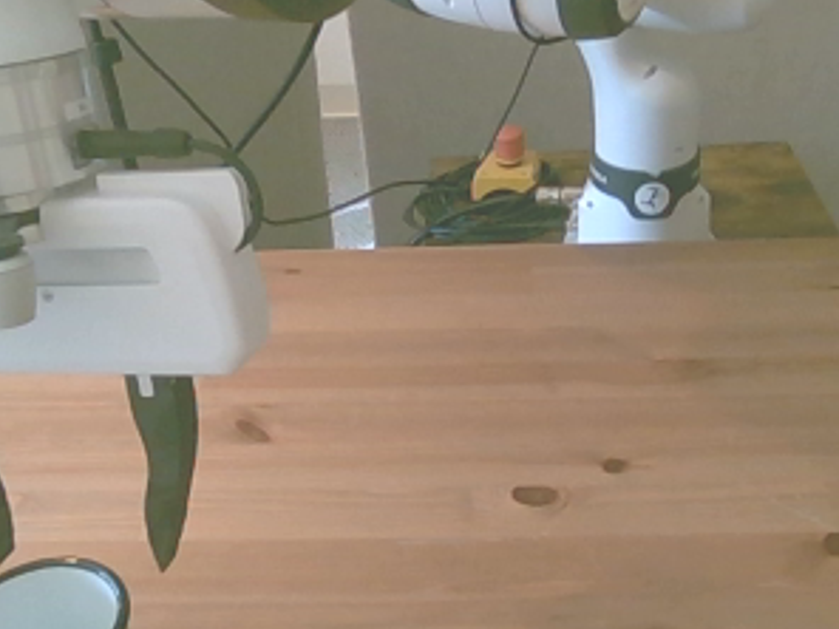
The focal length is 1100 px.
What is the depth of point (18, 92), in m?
0.389
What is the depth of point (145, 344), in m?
0.426
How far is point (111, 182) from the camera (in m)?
0.412
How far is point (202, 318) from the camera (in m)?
0.418
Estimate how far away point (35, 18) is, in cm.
39.2
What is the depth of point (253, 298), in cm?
43.7
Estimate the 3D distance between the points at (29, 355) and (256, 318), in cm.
9.1
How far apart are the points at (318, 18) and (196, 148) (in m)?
0.073
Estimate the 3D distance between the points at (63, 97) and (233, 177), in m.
0.068
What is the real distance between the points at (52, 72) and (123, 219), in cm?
5.8
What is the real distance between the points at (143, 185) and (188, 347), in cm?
6.3
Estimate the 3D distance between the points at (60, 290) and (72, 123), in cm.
6.4
